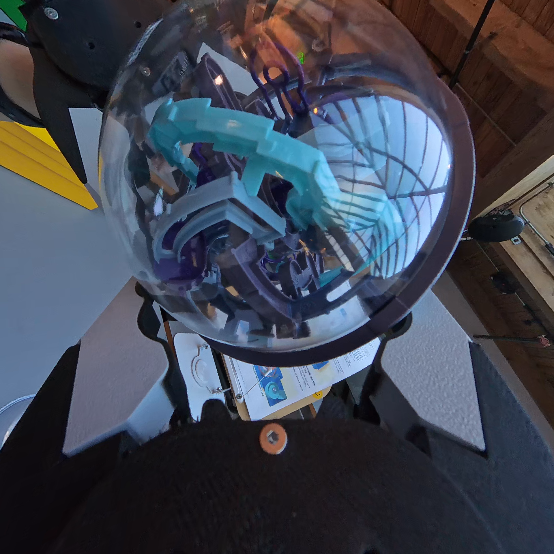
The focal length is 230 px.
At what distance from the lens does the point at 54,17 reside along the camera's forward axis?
4.74 inches

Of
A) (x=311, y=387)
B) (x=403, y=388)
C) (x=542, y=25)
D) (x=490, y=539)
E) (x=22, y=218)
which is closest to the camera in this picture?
(x=490, y=539)

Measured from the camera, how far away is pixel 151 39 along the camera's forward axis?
3.42 inches

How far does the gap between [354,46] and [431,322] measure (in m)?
0.103

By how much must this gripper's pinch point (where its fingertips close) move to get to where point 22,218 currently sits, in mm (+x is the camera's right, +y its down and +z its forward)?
(-443, -89, 252)

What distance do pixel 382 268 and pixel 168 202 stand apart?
86 mm

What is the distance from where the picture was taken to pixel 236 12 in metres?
0.084

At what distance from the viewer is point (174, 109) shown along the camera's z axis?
0.081 metres

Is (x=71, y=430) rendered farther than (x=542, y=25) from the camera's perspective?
No

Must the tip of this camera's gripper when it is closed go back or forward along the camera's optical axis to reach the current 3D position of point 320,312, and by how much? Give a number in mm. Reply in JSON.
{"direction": "back", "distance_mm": 62}

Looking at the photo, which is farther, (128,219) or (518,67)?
(518,67)

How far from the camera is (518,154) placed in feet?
5.690

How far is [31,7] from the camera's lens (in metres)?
0.121

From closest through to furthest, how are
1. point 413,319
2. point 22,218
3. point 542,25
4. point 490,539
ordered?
point 490,539 → point 413,319 → point 22,218 → point 542,25

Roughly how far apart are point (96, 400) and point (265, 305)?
0.186ft

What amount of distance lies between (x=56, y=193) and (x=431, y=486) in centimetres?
70.4

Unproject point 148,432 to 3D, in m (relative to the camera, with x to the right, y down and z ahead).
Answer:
(-0.034, 0.042, 0.062)

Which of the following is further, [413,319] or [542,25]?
[542,25]

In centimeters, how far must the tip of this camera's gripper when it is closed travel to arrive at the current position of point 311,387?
49.3

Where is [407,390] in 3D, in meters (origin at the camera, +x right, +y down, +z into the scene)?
(0.036, 0.031, 0.063)

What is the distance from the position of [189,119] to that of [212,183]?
2.3 cm

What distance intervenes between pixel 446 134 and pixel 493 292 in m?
4.581

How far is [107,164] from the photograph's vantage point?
0.308ft

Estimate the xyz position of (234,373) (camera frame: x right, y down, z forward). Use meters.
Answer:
(-0.100, 0.226, 0.545)

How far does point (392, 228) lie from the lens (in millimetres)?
82

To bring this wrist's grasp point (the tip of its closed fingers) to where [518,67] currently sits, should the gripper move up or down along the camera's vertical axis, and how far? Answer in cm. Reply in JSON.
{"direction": "up", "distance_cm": 155.9}

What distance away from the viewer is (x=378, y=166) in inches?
3.13
